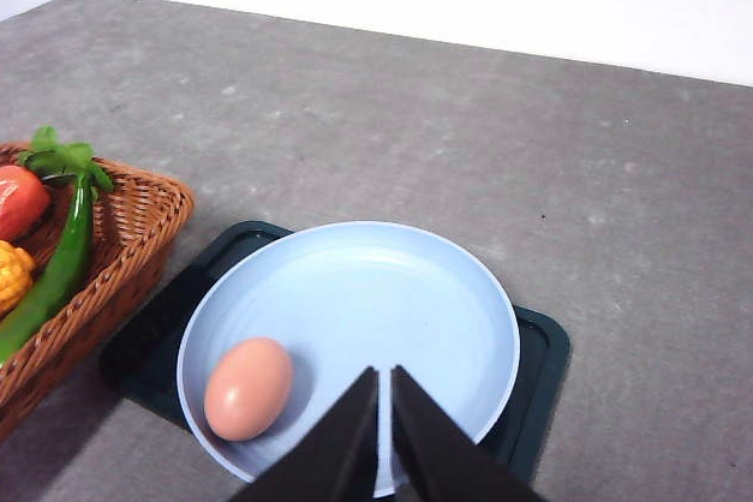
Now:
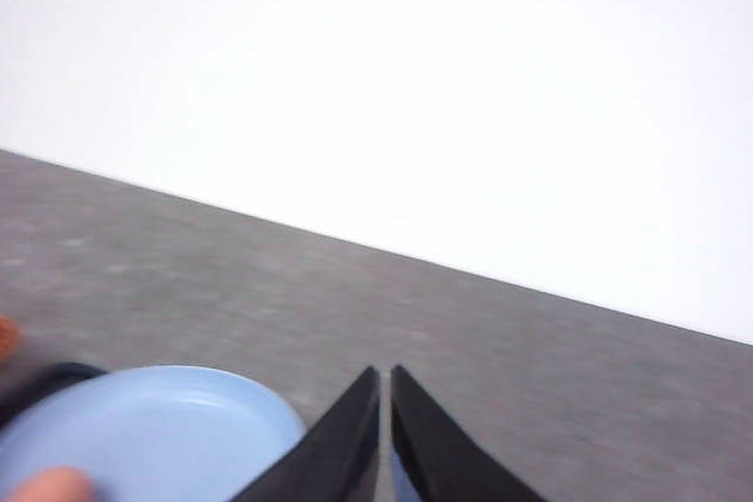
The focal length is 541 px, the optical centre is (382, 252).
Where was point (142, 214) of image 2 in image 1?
[290, 49]
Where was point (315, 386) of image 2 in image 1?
[508, 236]
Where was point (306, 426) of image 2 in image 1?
[504, 285]
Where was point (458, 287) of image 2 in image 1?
[676, 99]
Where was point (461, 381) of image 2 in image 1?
[695, 222]
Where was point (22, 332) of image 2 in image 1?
[197, 191]
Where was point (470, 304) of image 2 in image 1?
[695, 120]
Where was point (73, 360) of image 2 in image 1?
[251, 219]
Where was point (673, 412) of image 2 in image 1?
out of view
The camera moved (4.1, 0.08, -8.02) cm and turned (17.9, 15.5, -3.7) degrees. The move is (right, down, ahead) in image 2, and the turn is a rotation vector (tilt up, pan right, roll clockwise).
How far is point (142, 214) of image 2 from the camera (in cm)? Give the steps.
Match in image 1: (290, 49)
Lens distortion: small
With the camera's turn undone = (290, 49) rotated by (-17.9, -15.5, 3.7) degrees = (148, 209)
Disparity in x = 148 − 142 = 6 px, too small to triangulate
Estimated depth ≈ 74.0 cm
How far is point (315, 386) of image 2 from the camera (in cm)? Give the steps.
Match in image 1: (508, 236)
Lens distortion: small
With the camera's turn undone = (508, 236) rotated by (-17.9, -15.5, 3.7) degrees = (356, 412)
Disparity in x = 356 − 315 = 41 px
Pixels from centre = 356 − 382 = -26 px
Depth = (focal length × move right − pixels from centre × move ahead) ÷ disparity = (541 × 4.1 − (-26) × (-8.02)) ÷ 41 = (2218.1 − 208.52) ÷ 41 = 2009.58 ÷ 41 = 49.0 cm
